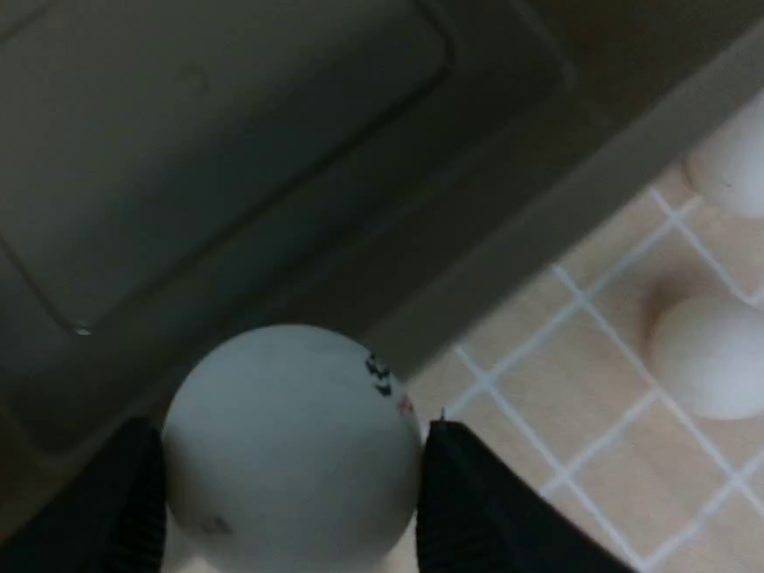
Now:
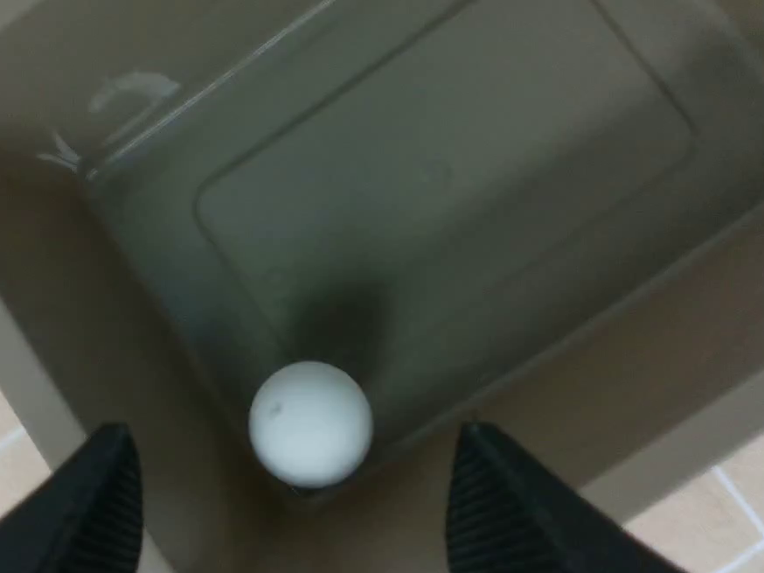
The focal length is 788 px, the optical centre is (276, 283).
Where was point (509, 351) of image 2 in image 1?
[265, 266]
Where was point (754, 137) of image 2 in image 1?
[504, 52]
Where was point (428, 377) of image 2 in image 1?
[178, 296]
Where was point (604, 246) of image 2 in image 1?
[361, 157]
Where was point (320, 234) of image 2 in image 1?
[59, 140]
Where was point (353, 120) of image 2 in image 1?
[98, 20]
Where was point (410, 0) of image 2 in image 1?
out of view
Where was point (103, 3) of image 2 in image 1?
out of view
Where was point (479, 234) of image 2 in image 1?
[233, 143]
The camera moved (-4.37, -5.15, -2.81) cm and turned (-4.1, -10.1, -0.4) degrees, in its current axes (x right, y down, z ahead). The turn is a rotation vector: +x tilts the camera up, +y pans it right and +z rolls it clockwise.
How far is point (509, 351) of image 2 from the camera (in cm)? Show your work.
In image 1: (265, 266)
Lens distortion: small
Without the rotation = (265, 266) rotated by (4.1, 10.1, 0.4) degrees = (406, 209)
Shift in y = 209 - 351 = -142 px
Pixels from centre = 209 - 283 = -74 px
Depth = (focal length * move down - pixels from centre * move ahead) / shift = (788 * (-5.15) - (-74) * (-2.81)) / (-142) = (-4058.2 - 207.94) / (-142) = -4266.14 / (-142) = 30.0 cm
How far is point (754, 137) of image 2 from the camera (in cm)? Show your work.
In image 1: (504, 52)
Lens distortion: small
Without the rotation = (504, 52) rotated by (4.1, 10.1, 0.4) degrees = (675, -28)
Shift in y = -28 - 137 = -165 px
Pixels from centre = -28 - 283 = -311 px
Depth = (focal length * move down - pixels from centre * move ahead) / shift = (788 * (-5.15) - (-311) * (-2.81)) / (-165) = (-4058.2 - 873.91) / (-165) = -4932.11 / (-165) = 29.9 cm
